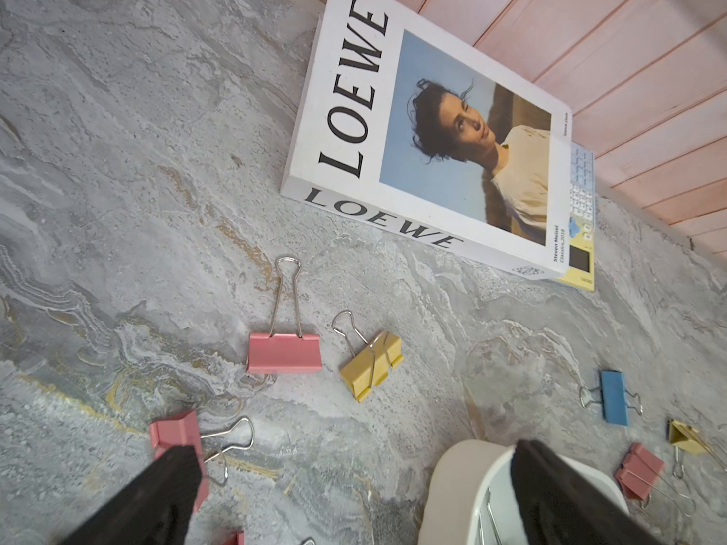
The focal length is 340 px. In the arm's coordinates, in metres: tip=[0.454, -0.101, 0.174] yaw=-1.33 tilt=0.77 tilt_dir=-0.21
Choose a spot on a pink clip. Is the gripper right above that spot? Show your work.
Pink clip: pixel (278, 354)
Spot straight below the gripper: (268, 386)
Gap right in the picture ≈ 0.003 m
Gap up in the picture ≈ 0.022 m
Picture right, in the arm's axes = (cos(yaw), sin(yaw)) = (cos(-1.33), sin(-1.33)) = (0.238, -0.971)
Picture up, in the arm's axes = (-sin(yaw), cos(yaw)) = (0.971, 0.238)
Move = gap right * picture right + gap up * picture up = 0.003 * (0.238, -0.971) + 0.022 * (0.971, 0.238) = (0.022, 0.002) m
Goal = tip + move = (0.454, -0.101) + (0.022, 0.002) = (0.476, -0.099) m
Distance to move = sqrt(0.022^2 + 0.002^2) = 0.022 m
Lined up (within 0.02 m)? 0.022 >= 0.02, so no
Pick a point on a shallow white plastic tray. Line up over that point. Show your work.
Shallow white plastic tray: pixel (470, 470)
Spot straight below the gripper: (268, 386)
Gap right in the picture ≈ 0.129 m
Gap up in the picture ≈ -0.051 m
Picture right, in the arm's axes = (cos(yaw), sin(yaw)) = (cos(-1.33), sin(-1.33)) = (0.238, -0.971)
Picture up, in the arm's axes = (-sin(yaw), cos(yaw)) = (0.971, 0.238)
Move = gap right * picture right + gap up * picture up = 0.129 * (0.238, -0.971) + (-0.051) * (0.971, 0.238) = (-0.019, -0.137) m
Goal = tip + move = (0.454, -0.101) + (-0.019, -0.137) = (0.435, -0.238) m
Distance to move = sqrt((-0.019)^2 + (-0.137)^2) = 0.138 m
Lined up before the move (within 0.02 m)? 0.138 >= 0.02, so no
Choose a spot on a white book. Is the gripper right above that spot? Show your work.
White book: pixel (431, 142)
Spot straight below the gripper: (268, 386)
Gap right in the picture ≈ 0.113 m
Gap up in the picture ≈ 0.177 m
Picture right, in the arm's axes = (cos(yaw), sin(yaw)) = (cos(-1.33), sin(-1.33)) = (0.238, -0.971)
Picture up, in the arm's axes = (-sin(yaw), cos(yaw)) = (0.971, 0.238)
Move = gap right * picture right + gap up * picture up = 0.113 * (0.238, -0.971) + 0.177 * (0.971, 0.238) = (0.199, -0.068) m
Goal = tip + move = (0.454, -0.101) + (0.199, -0.068) = (0.653, -0.169) m
Distance to move = sqrt(0.199^2 + (-0.068)^2) = 0.210 m
Lined up (within 0.02 m)? 0.210 >= 0.02, so no
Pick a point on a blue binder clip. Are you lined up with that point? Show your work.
Blue binder clip: pixel (613, 389)
Spot straight below the gripper: (268, 386)
Gap right in the picture ≈ 0.354 m
Gap up in the picture ≈ -0.018 m
Picture right, in the arm's axes = (cos(yaw), sin(yaw)) = (cos(-1.33), sin(-1.33)) = (0.238, -0.971)
Picture up, in the arm's axes = (-sin(yaw), cos(yaw)) = (0.971, 0.238)
Move = gap right * picture right + gap up * picture up = 0.354 * (0.238, -0.971) + (-0.018) * (0.971, 0.238) = (0.067, -0.348) m
Goal = tip + move = (0.454, -0.101) + (0.067, -0.348) = (0.521, -0.449) m
Distance to move = sqrt(0.067^2 + (-0.348)^2) = 0.354 m
Lined up (within 0.02 m)? 0.354 >= 0.02, so no
